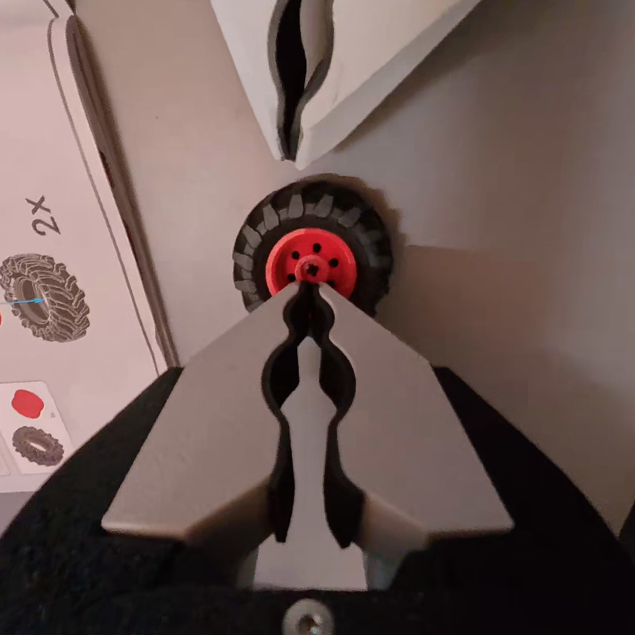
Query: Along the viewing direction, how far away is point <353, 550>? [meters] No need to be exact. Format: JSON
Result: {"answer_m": 0.23}
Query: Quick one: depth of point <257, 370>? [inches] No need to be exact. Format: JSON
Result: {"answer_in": 4}
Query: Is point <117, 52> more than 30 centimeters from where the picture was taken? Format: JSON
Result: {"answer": false}
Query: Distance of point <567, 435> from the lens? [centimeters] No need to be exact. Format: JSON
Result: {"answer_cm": 20}
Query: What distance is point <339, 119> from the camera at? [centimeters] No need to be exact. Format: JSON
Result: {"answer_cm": 10}
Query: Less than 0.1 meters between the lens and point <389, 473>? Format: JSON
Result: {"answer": true}
